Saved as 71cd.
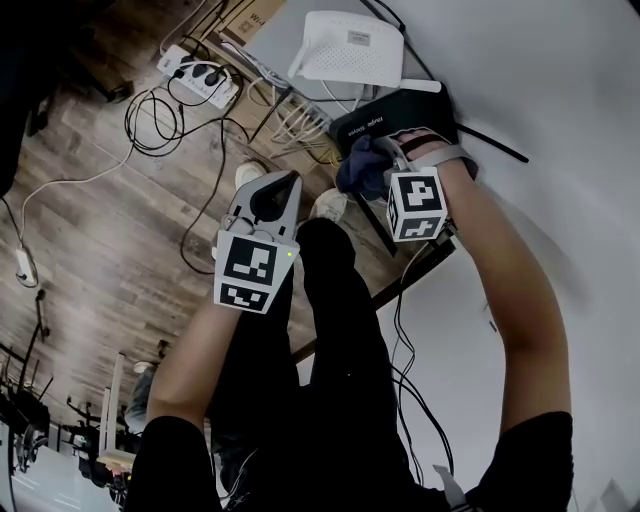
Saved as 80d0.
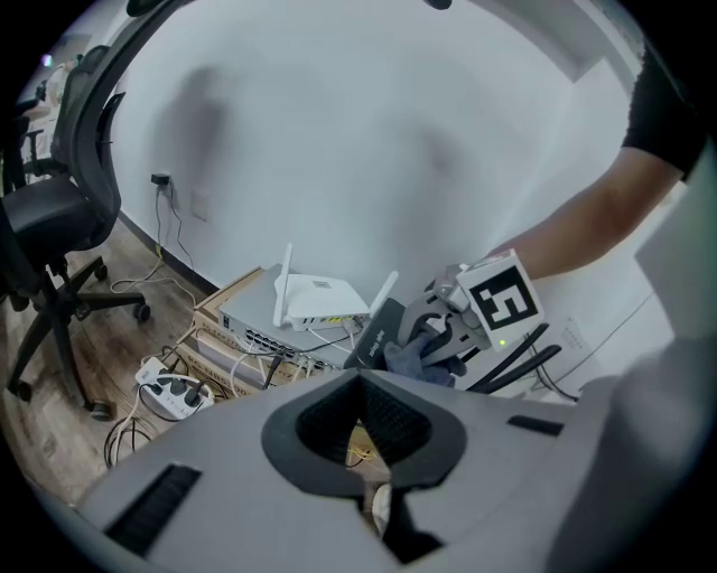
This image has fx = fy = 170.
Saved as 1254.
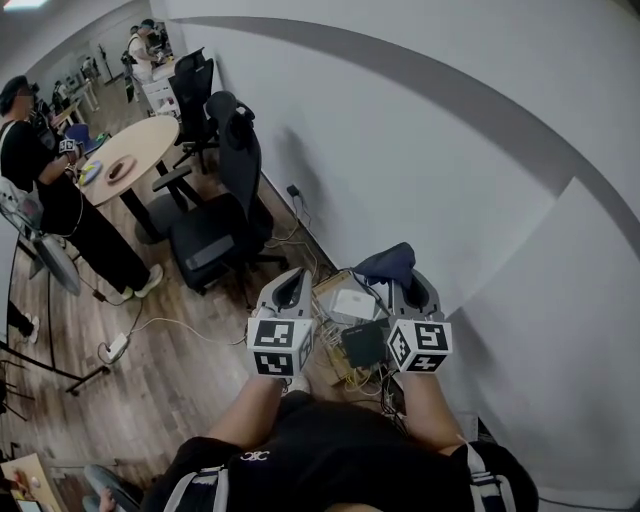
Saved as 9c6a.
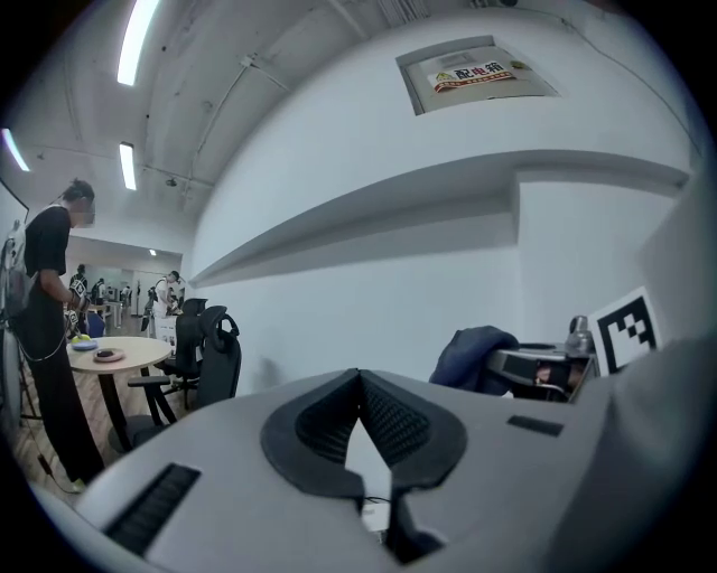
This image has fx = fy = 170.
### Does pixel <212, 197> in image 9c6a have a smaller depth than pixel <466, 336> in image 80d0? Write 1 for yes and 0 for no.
0

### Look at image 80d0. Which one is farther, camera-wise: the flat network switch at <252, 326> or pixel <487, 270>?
the flat network switch at <252, 326>

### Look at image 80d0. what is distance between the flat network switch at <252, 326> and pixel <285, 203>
32.3 centimeters

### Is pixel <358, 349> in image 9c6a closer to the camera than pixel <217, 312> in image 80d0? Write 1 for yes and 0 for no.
0

